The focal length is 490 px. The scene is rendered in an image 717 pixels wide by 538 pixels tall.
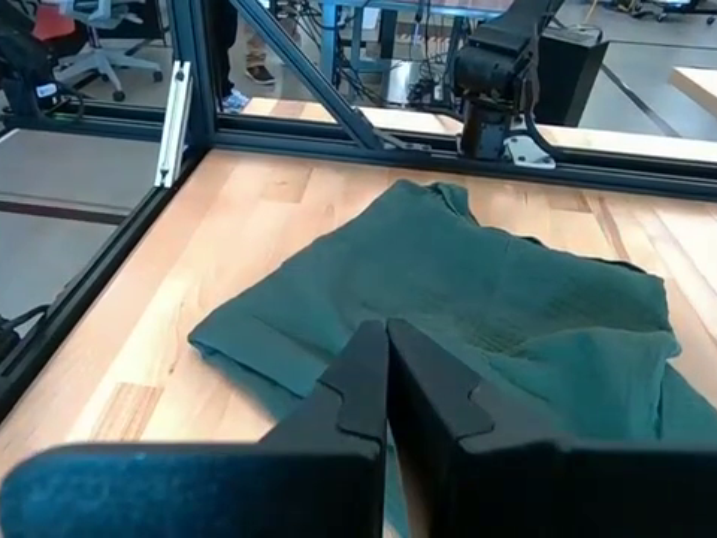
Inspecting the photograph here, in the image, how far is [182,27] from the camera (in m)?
0.533

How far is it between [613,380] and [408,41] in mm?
3358

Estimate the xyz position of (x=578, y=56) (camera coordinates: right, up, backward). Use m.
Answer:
(0.893, 0.865, -2.005)

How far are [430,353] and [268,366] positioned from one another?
0.269 meters

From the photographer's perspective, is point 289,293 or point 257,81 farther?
point 257,81

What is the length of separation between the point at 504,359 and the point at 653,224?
0.326 m

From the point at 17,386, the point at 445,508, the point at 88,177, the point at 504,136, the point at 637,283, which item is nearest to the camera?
the point at 445,508

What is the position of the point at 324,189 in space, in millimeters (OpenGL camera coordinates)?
(-40, 93, -568)

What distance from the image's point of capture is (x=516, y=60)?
1.717 ft

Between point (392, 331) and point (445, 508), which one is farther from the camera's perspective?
point (392, 331)

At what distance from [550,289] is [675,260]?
18.7 cm

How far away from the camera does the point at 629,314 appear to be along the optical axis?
0.396 m

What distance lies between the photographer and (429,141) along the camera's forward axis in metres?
0.646

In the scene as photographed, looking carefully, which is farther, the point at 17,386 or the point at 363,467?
the point at 17,386

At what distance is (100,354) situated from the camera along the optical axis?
35.5 centimetres

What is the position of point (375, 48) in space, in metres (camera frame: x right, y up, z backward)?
(0.110, 1.451, -3.202)

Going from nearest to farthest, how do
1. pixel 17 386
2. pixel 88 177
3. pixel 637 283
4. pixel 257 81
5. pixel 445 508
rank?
pixel 445 508
pixel 17 386
pixel 637 283
pixel 88 177
pixel 257 81

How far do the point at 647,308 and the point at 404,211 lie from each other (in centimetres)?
21.6

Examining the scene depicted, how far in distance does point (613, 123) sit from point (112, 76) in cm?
285.1

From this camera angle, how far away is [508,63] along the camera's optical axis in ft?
1.713

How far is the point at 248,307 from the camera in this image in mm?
377

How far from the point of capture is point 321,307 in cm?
38.1

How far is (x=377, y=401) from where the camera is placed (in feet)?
0.225
